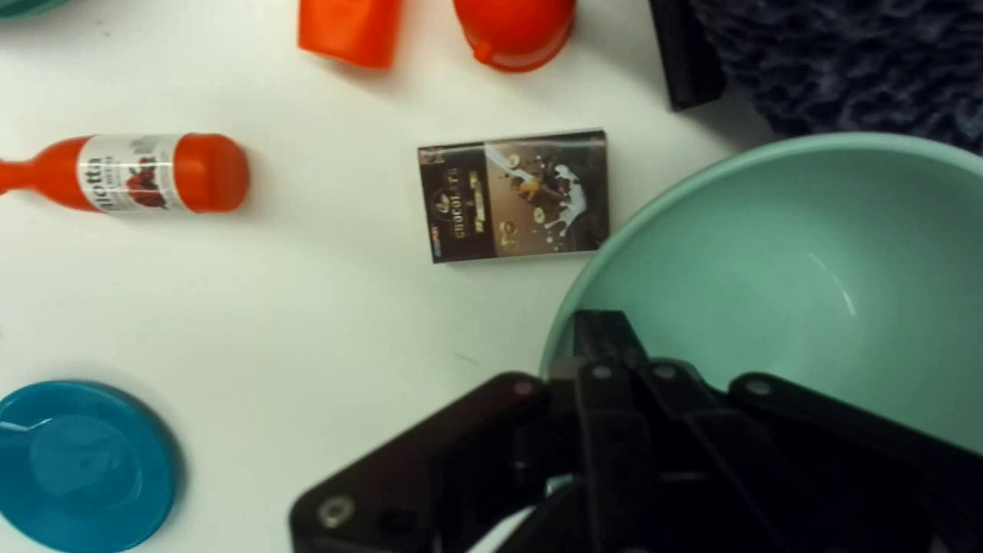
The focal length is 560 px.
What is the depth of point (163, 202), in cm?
22.1
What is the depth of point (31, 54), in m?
0.23
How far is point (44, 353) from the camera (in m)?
0.28
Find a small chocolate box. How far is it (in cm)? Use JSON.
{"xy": [514, 197], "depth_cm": 22.6}
